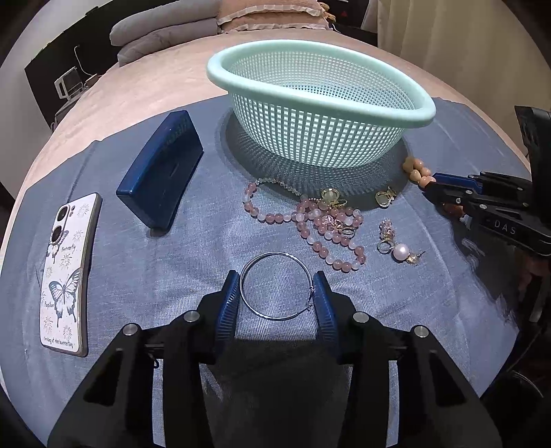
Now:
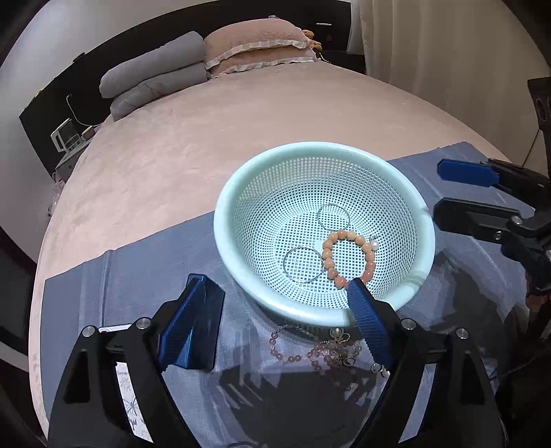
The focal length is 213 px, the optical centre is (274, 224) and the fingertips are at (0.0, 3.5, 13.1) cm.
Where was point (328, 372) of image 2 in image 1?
[319, 241]
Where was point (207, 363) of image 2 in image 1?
[162, 219]
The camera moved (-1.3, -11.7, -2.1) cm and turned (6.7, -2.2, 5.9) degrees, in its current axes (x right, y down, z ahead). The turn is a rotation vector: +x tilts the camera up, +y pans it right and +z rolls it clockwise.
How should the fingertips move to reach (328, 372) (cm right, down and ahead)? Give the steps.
Same point in image 1: (319, 241)
Lens distortion: too large to triangulate
Depth by eye ≈ 16.3 cm
Right of the camera ≈ 5.1 cm
Down from the camera ≈ 14.1 cm
From the fingertips = (right, down, depth) - fingertips = (5.1, 14.1, 16.3) - (0.0, 3.5, 13.1) = (5.1, 10.6, 3.2) cm
Between the fingers? no
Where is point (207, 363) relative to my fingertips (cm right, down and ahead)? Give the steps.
Same point in image 1: (162, 219)
Lens distortion: too large to triangulate
Depth by eye ≈ 16.8 cm
Right of the camera ≈ -6.6 cm
Down from the camera ≈ 13.5 cm
From the fingertips = (right, down, depth) - fingertips = (-6.6, 13.5, 16.8) - (0.0, 3.5, 13.1) = (-6.6, 10.0, 3.7) cm
Between the fingers? no
